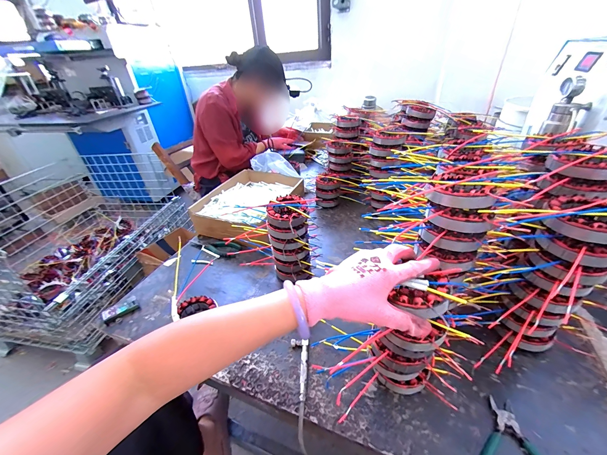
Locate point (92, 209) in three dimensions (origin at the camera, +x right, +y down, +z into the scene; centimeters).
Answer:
(-145.3, -12.7, 176.0)

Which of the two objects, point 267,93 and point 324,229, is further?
point 267,93

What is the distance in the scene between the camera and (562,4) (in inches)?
39.38

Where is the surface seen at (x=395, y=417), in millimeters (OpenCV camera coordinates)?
(136, 281, 377)

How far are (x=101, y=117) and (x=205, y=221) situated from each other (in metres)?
1.494

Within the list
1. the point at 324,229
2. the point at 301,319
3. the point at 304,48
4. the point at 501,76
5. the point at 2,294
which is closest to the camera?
the point at 301,319

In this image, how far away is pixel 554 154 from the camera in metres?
0.403

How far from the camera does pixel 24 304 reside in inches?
39.78

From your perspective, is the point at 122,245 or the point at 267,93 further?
the point at 267,93

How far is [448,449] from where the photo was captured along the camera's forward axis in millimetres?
343

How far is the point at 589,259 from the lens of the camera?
33.0 centimetres

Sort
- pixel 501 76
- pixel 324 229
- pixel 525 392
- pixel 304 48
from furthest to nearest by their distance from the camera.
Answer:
pixel 304 48 > pixel 501 76 > pixel 324 229 > pixel 525 392

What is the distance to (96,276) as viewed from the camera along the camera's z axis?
42.29 inches

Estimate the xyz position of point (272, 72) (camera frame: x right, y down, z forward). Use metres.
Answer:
(-0.155, -0.760, 1.259)

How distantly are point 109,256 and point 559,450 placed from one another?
143.5 centimetres

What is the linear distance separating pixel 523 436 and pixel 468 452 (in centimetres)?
7.9

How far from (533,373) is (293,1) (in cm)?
204.2

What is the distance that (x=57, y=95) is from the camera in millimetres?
1855

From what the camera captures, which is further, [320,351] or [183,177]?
[183,177]

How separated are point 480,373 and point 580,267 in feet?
0.714

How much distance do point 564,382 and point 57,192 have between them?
2.139m

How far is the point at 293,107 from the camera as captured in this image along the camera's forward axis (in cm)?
169.9

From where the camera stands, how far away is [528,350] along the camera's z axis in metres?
0.433
